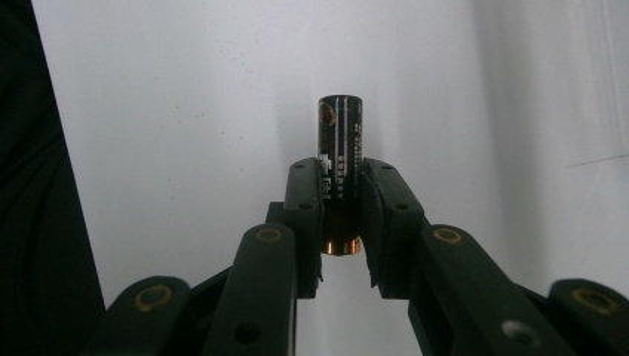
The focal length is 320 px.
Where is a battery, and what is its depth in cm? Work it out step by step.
Pixel: (338, 107)
Opposite edges: (340, 95), (340, 254)
Size in the image = 254 - 95 = 159 px
True size ~ 4.9 cm
Depth = focal length * true size / size in the image = 320 * 4.9 / 159 = 9.9 cm
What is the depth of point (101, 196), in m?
0.14
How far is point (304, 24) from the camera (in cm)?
13.6
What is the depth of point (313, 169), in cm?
9.9
